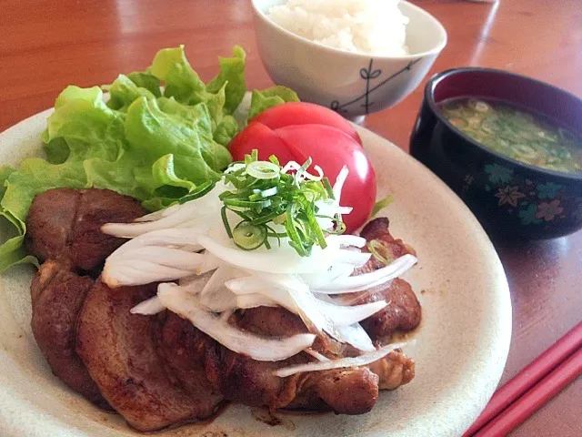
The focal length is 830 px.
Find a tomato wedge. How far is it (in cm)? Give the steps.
Pixel: (317, 146)
Opposite edges: (255, 116), (374, 188)
Apparent size = sqrt((374 - 255)**2 + (188 - 116)**2) = 139 px
Real size ~ 7.0 cm
Depth = focal length * real size / apparent size = 830 * 7.0 / 139 = 41.8 cm
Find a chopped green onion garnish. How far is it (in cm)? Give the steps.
Pixel: (275, 205)
Opposite edges: (225, 181), (341, 232)
Apparent size = sqrt((341 - 225)**2 + (232 - 181)**2) = 127 px
Real size ~ 5.0 cm
Depth = focal length * real size / apparent size = 830 * 5.0 / 127 = 32.7 cm
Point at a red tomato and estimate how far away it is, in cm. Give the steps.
Pixel: (305, 117)
Opposite edges: (253, 118), (353, 127)
Apparent size = sqrt((353 - 253)**2 + (127 - 118)**2) = 100 px
Real size ~ 5.4 cm
Depth = focal length * real size / apparent size = 830 * 5.4 / 100 = 44.8 cm
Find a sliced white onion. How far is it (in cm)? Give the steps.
Pixel: (228, 330)
Opposite edges: (157, 294), (294, 354)
Apparent size = sqrt((294 - 157)**2 + (354 - 294)**2) = 150 px
Real size ~ 5.8 cm
Depth = focal length * real size / apparent size = 830 * 5.8 / 150 = 32.1 cm
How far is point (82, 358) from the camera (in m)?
0.318
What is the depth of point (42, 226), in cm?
35.9
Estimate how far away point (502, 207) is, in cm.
44.0
